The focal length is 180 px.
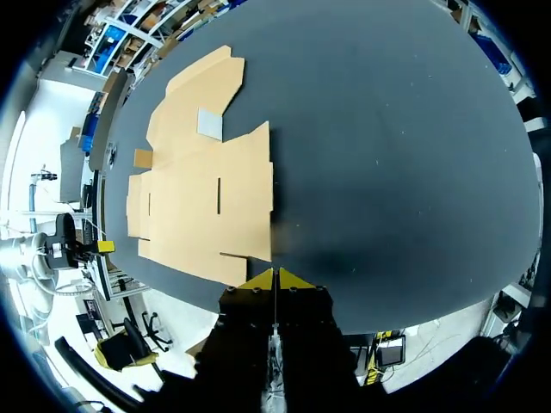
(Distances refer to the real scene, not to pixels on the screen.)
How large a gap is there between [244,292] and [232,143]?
0.179 meters

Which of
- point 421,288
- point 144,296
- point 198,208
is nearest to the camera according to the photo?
point 421,288

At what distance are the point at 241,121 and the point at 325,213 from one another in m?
0.149

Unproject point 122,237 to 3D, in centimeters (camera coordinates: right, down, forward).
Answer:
(-43.7, 8.5, 36.8)

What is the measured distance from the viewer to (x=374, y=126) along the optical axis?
0.471 ft

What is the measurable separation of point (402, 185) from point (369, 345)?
38.53 inches

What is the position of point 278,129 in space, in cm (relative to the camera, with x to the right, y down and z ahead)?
(0.1, -8.4, 18.4)

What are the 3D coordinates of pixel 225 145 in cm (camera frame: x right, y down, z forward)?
(-6.6, -7.7, 21.2)

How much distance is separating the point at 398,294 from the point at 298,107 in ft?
0.709

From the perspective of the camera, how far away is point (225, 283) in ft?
0.661

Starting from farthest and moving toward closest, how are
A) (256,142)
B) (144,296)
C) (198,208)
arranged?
(144,296)
(198,208)
(256,142)

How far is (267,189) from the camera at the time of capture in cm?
16.7

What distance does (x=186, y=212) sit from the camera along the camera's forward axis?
0.781ft

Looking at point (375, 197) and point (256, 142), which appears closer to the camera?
point (375, 197)

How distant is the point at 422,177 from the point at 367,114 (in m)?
0.080

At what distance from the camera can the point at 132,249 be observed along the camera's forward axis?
0.334 m

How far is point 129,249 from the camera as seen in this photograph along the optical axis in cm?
34.3

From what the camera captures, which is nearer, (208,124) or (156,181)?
(208,124)

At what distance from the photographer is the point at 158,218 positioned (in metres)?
0.272

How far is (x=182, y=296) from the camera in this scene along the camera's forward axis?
0.800ft

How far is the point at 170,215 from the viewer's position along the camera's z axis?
25.7cm

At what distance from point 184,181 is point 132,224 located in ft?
0.689

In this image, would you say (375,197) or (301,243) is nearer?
(375,197)
